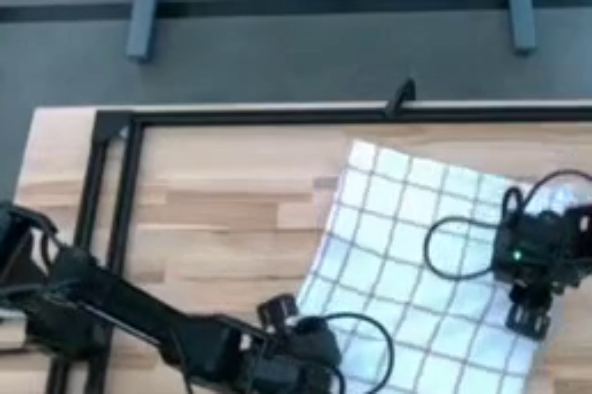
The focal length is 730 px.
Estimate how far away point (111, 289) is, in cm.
70.6
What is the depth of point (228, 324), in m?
0.813
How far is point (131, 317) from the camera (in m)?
0.724
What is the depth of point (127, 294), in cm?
72.0
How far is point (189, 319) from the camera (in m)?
0.780
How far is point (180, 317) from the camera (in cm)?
77.0
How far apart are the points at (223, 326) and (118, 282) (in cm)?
13.8
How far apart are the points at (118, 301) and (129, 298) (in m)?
0.013
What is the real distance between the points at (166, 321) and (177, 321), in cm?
1.4
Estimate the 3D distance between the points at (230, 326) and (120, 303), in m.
0.138
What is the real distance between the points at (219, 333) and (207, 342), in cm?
1.7
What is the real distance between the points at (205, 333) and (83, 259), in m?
0.160
